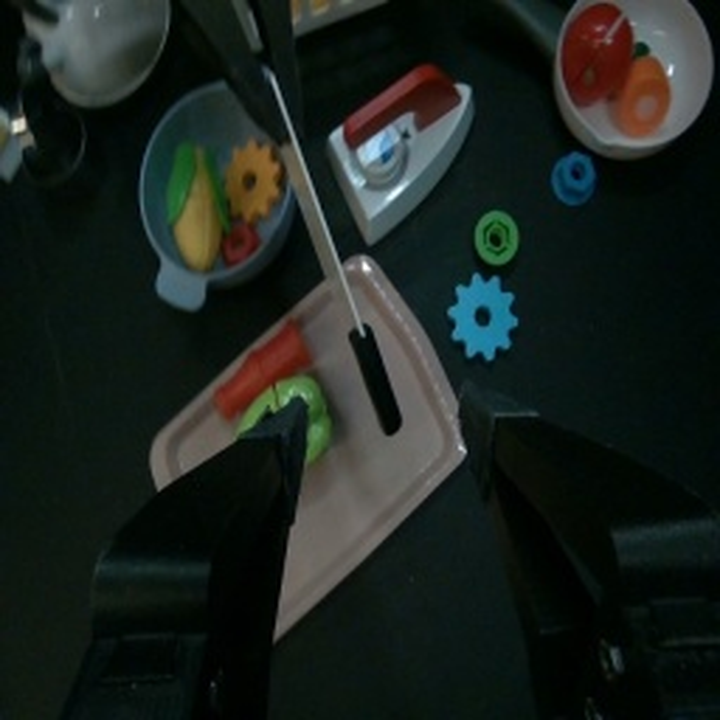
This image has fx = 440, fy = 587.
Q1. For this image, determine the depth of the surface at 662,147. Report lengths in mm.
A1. 345 mm

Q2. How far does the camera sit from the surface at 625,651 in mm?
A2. 69 mm

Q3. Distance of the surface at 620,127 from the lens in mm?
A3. 351 mm

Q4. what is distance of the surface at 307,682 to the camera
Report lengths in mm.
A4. 316 mm

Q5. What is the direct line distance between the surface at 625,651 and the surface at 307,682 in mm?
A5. 296 mm

